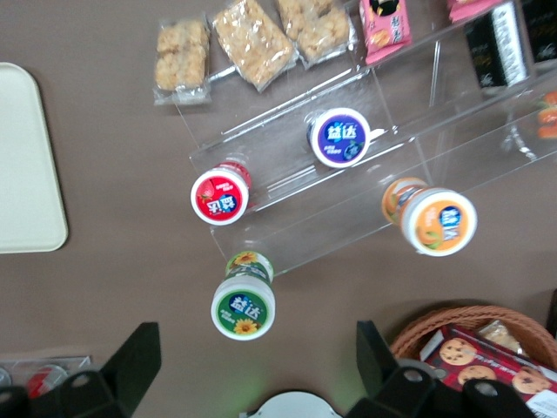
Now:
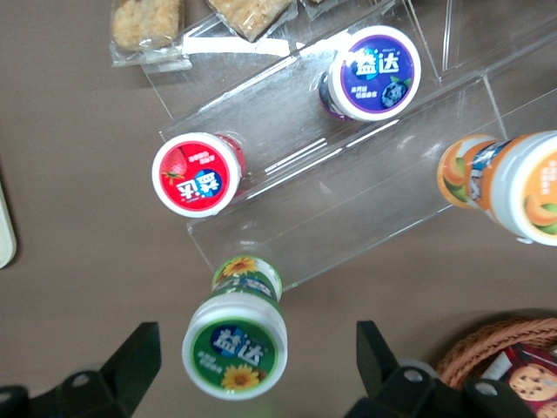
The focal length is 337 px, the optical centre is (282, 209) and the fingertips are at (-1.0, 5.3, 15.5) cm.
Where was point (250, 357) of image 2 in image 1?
[252, 314]
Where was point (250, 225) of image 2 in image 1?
[252, 229]
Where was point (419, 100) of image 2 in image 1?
[371, 152]
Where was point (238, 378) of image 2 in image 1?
[244, 326]
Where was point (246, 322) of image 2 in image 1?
[250, 293]
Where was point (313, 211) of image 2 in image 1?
[297, 221]
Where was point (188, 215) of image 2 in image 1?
[212, 223]
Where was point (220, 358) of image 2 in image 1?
[234, 314]
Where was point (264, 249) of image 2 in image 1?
[261, 246]
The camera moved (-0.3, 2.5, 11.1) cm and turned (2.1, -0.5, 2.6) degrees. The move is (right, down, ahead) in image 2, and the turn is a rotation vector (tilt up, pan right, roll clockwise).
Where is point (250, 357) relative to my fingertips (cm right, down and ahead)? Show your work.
In image 1: (252, 314)
Lens distortion: small
With the camera's turn undone = (252, 314) rotated by (-2.1, 0.5, -2.6) degrees = (260, 329)
Disparity in y = 329 − 357 = -28 px
Pixels from centre = 329 − 209 = 120 px
Depth = (focal length × move down − pixels from centre × move ahead) ÷ disparity = (337 × 2.5 − 120 × 11.1) ÷ (-28) = (842.5 − 1332) ÷ (-28) = -489.5 ÷ (-28) = 17.5 cm
Right of the camera = (x − centre x) × depth ÷ focal length = (250 − 282) × 17.5 ÷ 337 = -1.7 cm
Down from the camera = (y − centre y) × depth ÷ focal length = (357 − 209) × 17.5 ÷ 337 = 7.7 cm
From the fingertips = (right, down, depth) − fingertips = (-1.7, 7.7, 17.5) − (-1.0, 5.3, 15.5) = (-0.7, 2.4, 2.0) cm
If I closed now, would that point be between the fingertips? no
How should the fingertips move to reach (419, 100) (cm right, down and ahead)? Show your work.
In image 1: (371, 152)
Lens distortion: small
With the camera's turn undone = (371, 152) rotated by (-2.1, 0.5, -2.6) degrees = (371, 160)
Disparity in y = 160 − 100 = 60 px
Pixels from centre = 160 − 209 = -49 px
Depth = (focal length × move down − pixels from centre × move ahead) ÷ disparity = (337 × 2.5 − (-49) × 11.1) ÷ 60 = (842.5 − (-543.9)) ÷ 60 = 1386.4 ÷ 60 = 23.1 cm
Right of the camera = (x − centre x) × depth ÷ focal length = (419 − 282) × 23.1 ÷ 337 = 9.4 cm
Down from the camera = (y − centre y) × depth ÷ focal length = (100 − 209) × 23.1 ÷ 337 = -7.5 cm
From the fingertips = (right, down, depth) − fingertips = (9.4, -7.5, 23.1) − (-1.0, 5.3, 15.5) = (10.4, -12.8, 7.6) cm
If I closed now, would that point be between the fingertips? no
